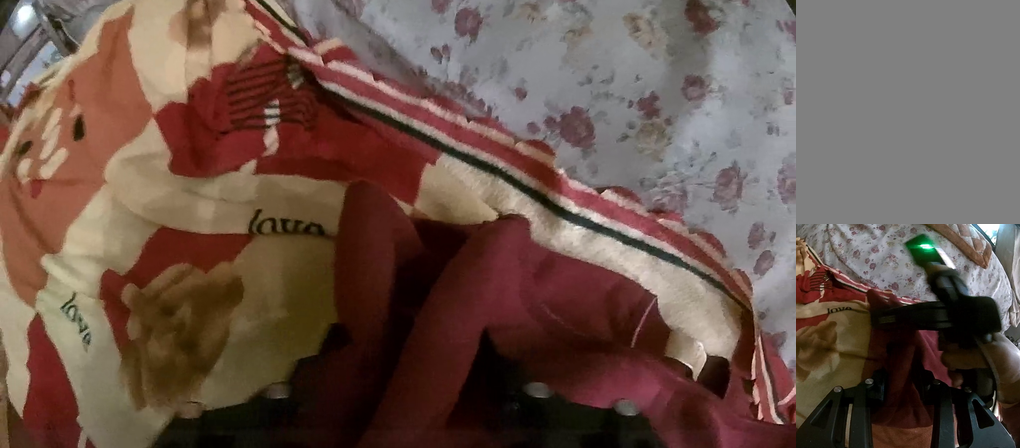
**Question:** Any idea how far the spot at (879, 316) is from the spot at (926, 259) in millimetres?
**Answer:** 70

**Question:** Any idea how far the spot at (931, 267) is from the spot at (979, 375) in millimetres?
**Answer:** 113

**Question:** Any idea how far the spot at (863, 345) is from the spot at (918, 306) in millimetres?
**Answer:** 122

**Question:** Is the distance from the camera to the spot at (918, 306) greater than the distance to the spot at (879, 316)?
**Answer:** no

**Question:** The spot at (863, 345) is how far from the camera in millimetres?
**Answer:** 160

